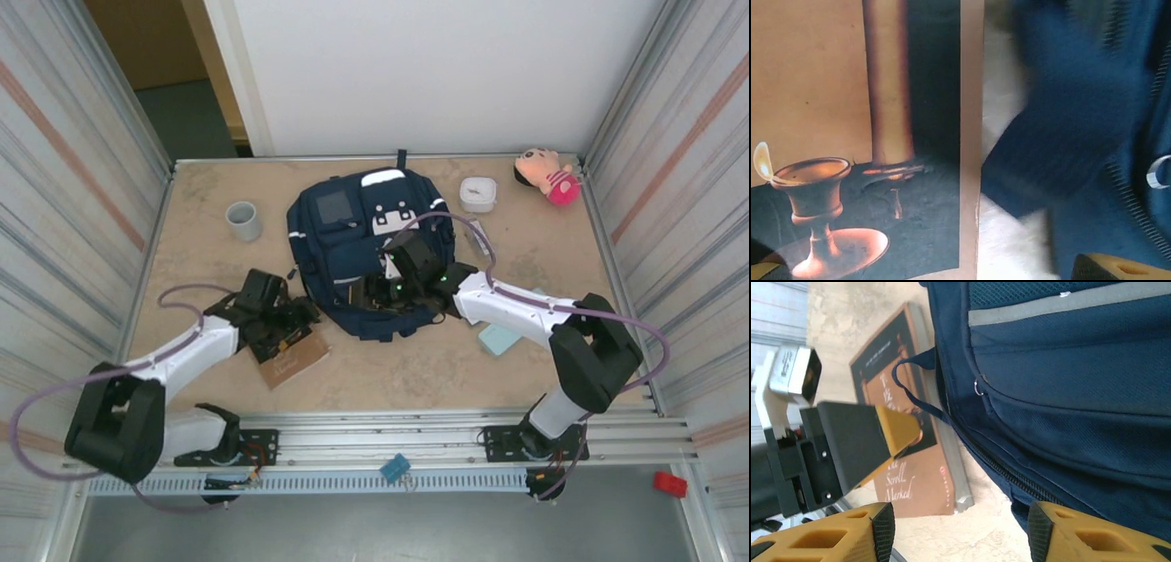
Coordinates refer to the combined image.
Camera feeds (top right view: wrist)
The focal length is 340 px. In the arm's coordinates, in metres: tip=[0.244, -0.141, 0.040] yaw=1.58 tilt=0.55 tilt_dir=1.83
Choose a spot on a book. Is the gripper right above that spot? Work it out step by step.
Book: at (821, 70)
Going straight down, the gripper lands at: (900, 242)
Gap right in the image ≈ -0.019 m
Gap up in the image ≈ 0.054 m
Image right, in the arm's axes = (cos(yaw), sin(yaw)) = (cos(1.58), sin(1.58)) = (-0.009, 1.000)
Image up, in the arm's axes = (-sin(yaw), cos(yaw)) = (-1.000, -0.009)
Move = gap right × image right + gap up × image up = -0.019 × (-0.009, 1.000) + 0.054 × (-1.000, -0.009) = (-0.054, -0.019) m
Target = tip + move = (0.244, -0.141) + (-0.054, -0.019) = (0.190, -0.160) m
Distance to move = √((-0.054)² + (-0.019)²) = 0.057 m
Lined up (within 0.02 m)? 0.057 ≥ 0.02, so no
